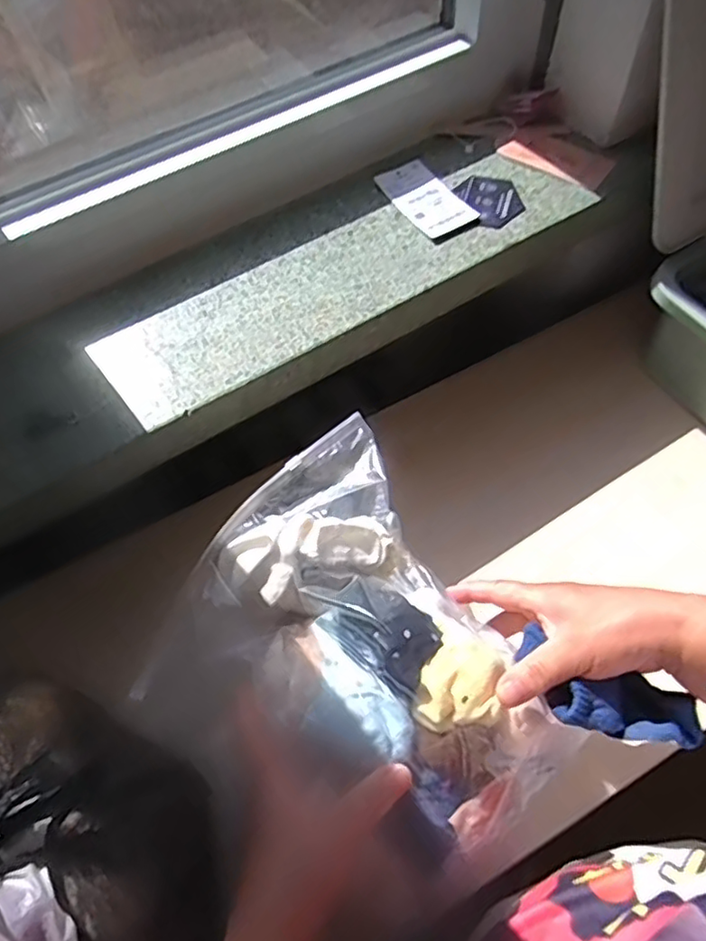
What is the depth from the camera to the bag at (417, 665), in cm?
43.0
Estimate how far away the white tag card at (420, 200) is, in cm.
57.4
